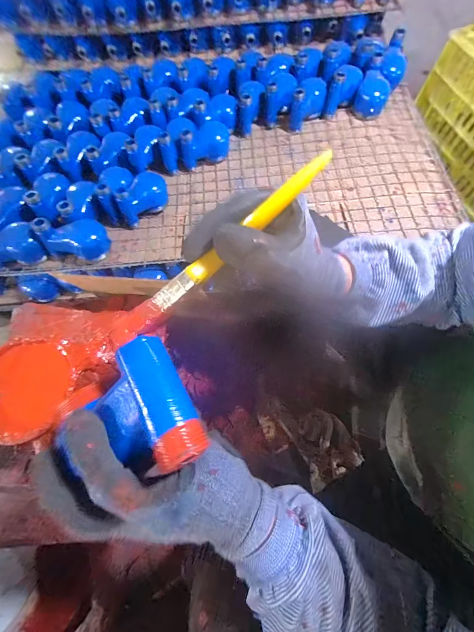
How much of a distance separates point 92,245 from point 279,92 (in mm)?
629

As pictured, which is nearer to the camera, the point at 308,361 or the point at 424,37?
the point at 308,361

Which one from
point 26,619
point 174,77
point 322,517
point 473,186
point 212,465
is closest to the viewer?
point 212,465

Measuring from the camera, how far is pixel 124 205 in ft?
2.137

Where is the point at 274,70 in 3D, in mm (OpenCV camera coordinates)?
(101, -664, 761)

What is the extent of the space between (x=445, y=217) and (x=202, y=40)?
0.851 metres

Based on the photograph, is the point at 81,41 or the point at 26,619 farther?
the point at 81,41

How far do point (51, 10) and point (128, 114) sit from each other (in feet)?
1.216

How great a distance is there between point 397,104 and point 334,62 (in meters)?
0.211

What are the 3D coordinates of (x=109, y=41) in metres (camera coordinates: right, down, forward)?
(-0.374, -0.808, 0.826)

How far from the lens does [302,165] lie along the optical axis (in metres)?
0.743

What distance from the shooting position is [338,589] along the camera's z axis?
0.209 m

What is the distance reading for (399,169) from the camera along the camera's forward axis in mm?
705

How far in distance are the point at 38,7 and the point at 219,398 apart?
1.130m

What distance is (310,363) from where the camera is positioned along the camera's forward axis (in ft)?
2.355

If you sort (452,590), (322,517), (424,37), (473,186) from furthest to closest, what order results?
(424,37) > (473,186) > (452,590) > (322,517)

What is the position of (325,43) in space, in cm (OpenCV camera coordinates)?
(27.0, -82.9, 85.4)

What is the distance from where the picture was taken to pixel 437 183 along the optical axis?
26.88 inches

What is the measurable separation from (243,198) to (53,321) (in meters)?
0.459

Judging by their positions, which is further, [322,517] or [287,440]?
[287,440]

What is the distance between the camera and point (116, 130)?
0.710 m

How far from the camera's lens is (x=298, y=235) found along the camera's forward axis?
0.632 feet

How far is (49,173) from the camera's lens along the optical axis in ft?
2.189
